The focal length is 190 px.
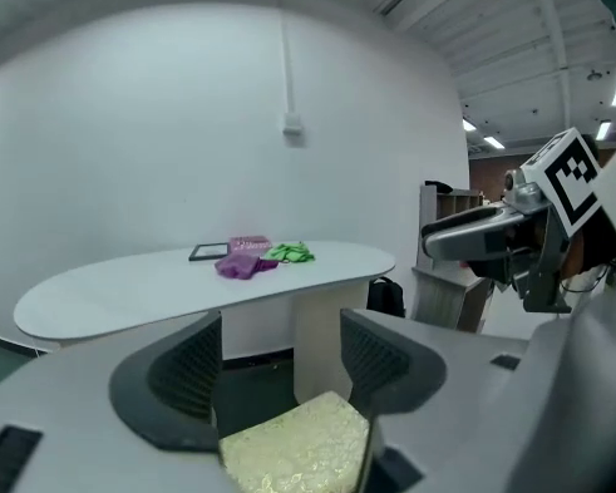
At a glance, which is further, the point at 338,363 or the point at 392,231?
the point at 392,231

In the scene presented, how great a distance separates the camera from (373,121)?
977mm

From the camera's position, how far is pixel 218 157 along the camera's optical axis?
0.700 m

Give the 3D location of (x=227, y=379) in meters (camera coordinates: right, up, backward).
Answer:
(-0.436, -0.793, -0.947)

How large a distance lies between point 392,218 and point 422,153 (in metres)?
0.578

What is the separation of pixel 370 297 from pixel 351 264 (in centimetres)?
50.8

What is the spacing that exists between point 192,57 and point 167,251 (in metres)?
0.941

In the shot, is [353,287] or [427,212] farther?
[427,212]

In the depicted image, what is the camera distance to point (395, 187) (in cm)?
113.6

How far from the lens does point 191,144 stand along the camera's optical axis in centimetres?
63.8

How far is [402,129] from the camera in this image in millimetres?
1085

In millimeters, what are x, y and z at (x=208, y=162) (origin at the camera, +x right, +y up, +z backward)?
(-422, 357, -688)

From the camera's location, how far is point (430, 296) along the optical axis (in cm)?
134.7

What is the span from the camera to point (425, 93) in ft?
3.763

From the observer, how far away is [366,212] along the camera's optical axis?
1073 mm

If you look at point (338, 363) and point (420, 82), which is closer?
point (338, 363)

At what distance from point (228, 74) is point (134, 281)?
0.947 meters

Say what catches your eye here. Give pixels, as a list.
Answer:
- stool [296, 466]
